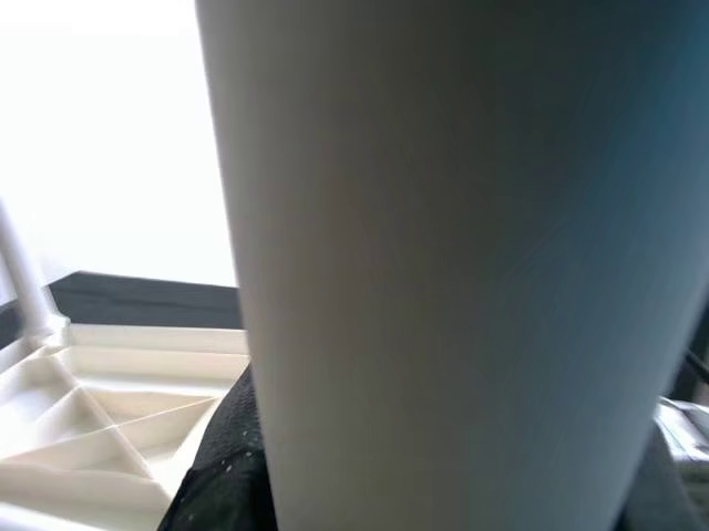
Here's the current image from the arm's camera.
From where the picture was taken, the spot at pixel (x=286, y=84) is about 0.048 m away.
The z-distance from the camera to the spot at pixel (x=671, y=126) is 0.043 m.
Between the spot at pixel (x=661, y=37) and the spot at pixel (x=671, y=126), the distance is 0.008 m.
The distance between the lens and the spot at pixel (x=661, y=37) is 0.040 m.
From where the picture was taken, the spot at pixel (x=657, y=389) is about 0.060 m away.
The spot at pixel (x=381, y=311) lies at roughly 0.052 m from the camera.
